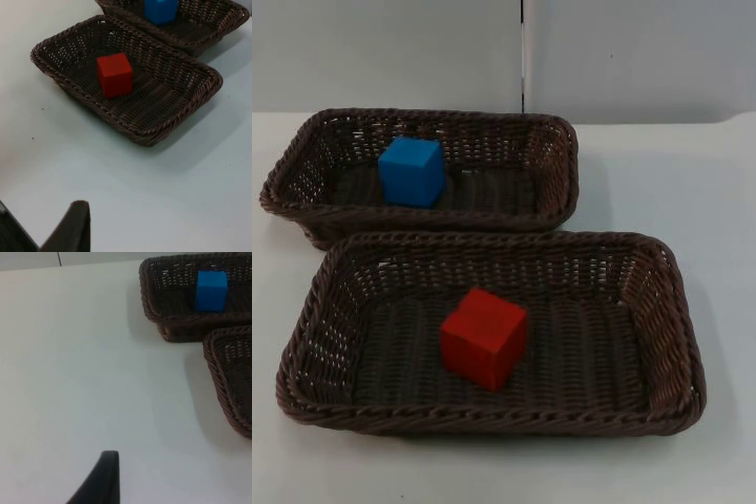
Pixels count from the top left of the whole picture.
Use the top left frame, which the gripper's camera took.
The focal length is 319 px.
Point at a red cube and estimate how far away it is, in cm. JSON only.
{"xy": [114, 75], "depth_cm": 51.0}
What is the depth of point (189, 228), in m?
0.40
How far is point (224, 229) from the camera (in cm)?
40.2
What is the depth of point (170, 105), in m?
0.53
